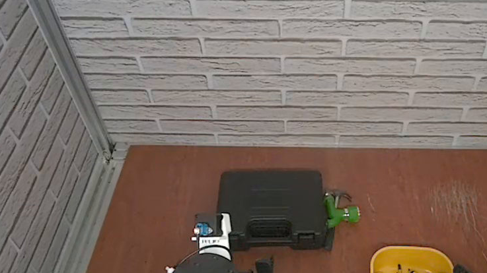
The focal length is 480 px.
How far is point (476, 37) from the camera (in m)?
1.028
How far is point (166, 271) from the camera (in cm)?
51.8
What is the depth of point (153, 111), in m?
1.185
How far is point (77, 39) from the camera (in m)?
1.032
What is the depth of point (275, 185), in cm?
110.1
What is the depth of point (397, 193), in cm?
114.7
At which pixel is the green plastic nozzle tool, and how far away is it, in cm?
(336, 215), 106.6 cm
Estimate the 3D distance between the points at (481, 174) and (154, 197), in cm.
80.1
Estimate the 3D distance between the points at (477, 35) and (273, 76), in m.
0.454
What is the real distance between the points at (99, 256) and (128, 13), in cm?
51.6
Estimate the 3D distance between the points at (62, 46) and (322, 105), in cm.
58.3
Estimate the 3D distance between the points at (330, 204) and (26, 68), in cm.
67.3
